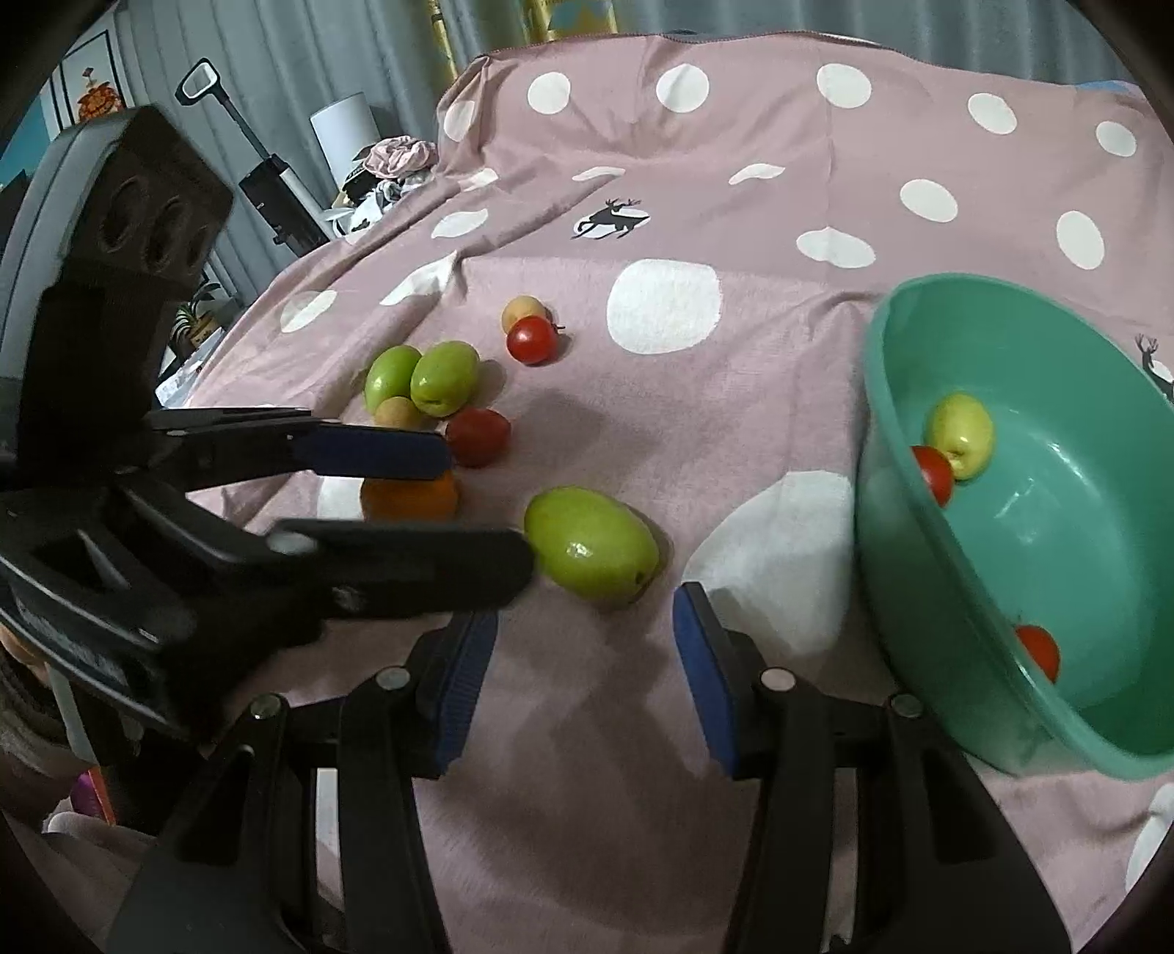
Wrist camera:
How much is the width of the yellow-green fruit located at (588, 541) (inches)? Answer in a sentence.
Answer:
The breadth of the yellow-green fruit located at (588, 541) is about 1.3 inches.
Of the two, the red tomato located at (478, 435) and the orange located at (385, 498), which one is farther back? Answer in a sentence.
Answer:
When the red tomato located at (478, 435) and the orange located at (385, 498) are compared by camera distance, the farther is the red tomato.
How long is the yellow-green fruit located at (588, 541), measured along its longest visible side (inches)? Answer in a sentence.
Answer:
The true length of the yellow-green fruit located at (588, 541), not its pixel size, is 2.0 inches.
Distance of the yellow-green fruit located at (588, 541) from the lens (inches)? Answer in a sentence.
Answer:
In this image, the depth of the yellow-green fruit located at (588, 541) is roughly 5.7 inches.
